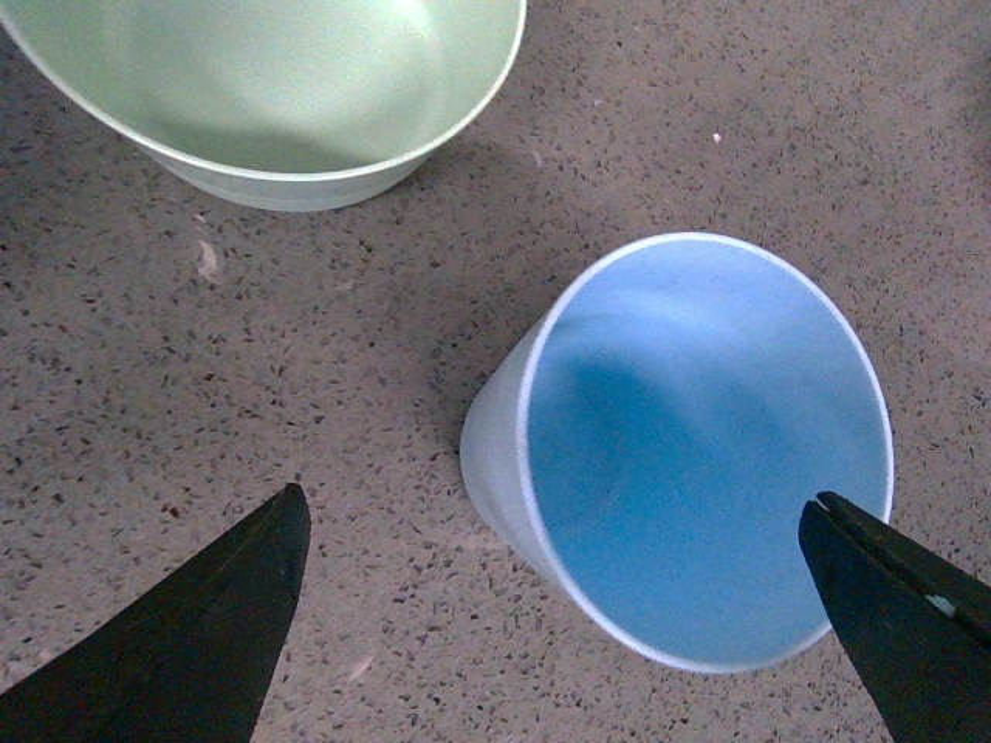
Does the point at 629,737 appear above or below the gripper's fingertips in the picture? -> Below.
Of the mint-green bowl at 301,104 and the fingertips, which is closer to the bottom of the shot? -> The fingertips.
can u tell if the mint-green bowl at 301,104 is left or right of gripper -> Left.
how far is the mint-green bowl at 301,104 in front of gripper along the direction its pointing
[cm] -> Approx. 11.7 cm.
